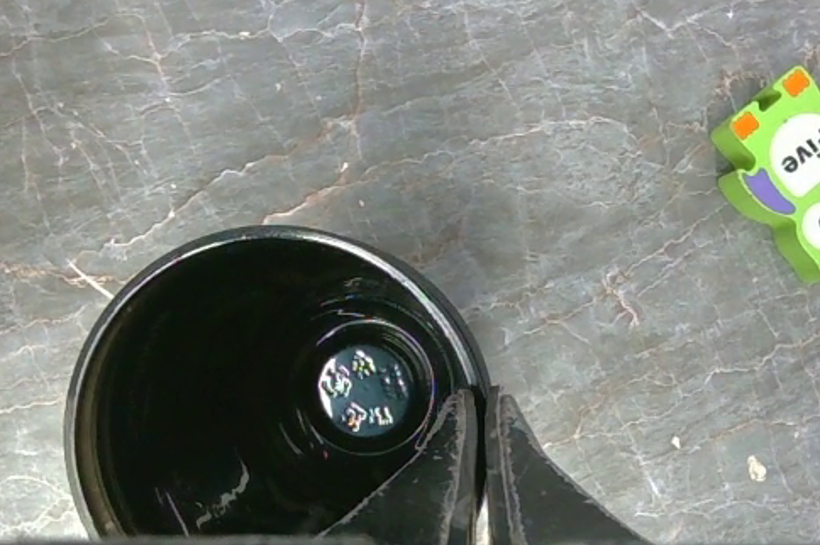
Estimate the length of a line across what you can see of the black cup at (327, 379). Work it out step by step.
Real span ≈ 8.6 cm
Opposite edges: (71, 382), (486, 378)
Span in pixels = sqrt((486 - 71)^2 + (382 - 378)^2) = 415 px
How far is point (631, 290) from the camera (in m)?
0.28
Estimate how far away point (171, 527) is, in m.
0.17
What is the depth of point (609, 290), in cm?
27.6
